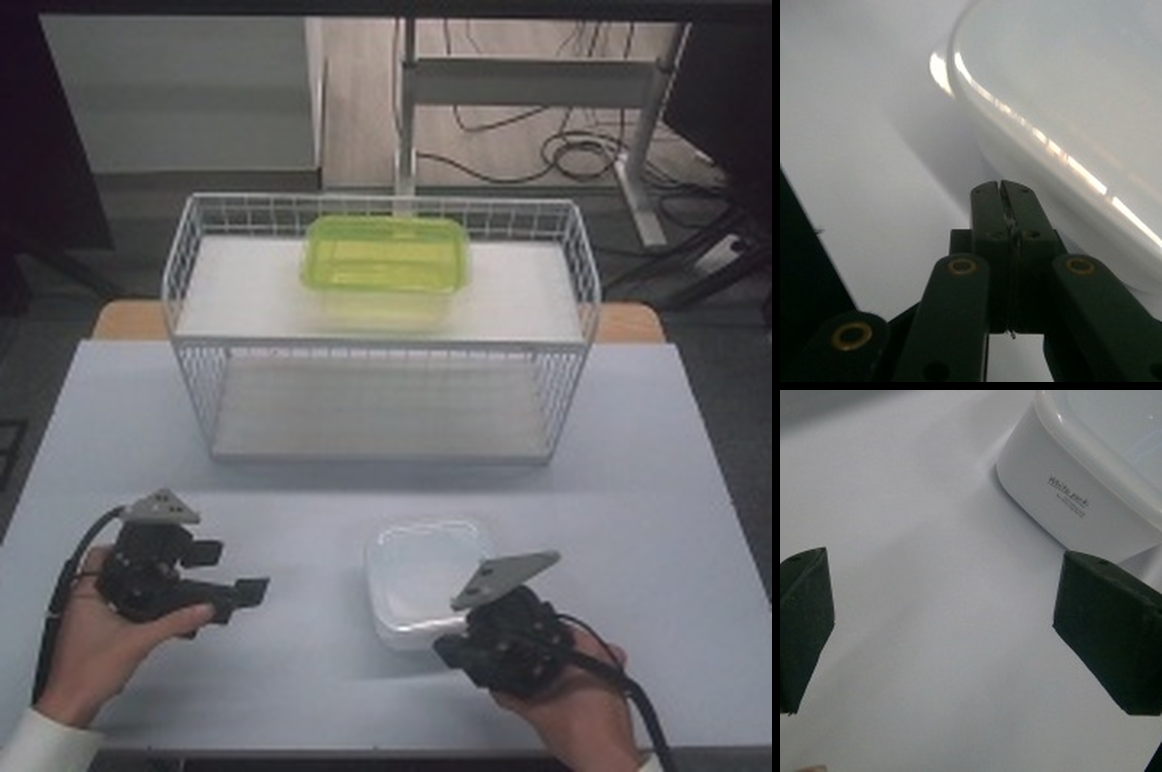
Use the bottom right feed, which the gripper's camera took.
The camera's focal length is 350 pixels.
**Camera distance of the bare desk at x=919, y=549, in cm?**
19

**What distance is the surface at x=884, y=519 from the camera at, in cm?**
19

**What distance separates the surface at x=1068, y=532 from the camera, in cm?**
22

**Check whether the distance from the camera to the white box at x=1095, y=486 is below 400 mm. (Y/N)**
Y.

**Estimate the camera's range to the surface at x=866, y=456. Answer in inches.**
8

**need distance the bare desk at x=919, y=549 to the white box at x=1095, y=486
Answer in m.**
0.10

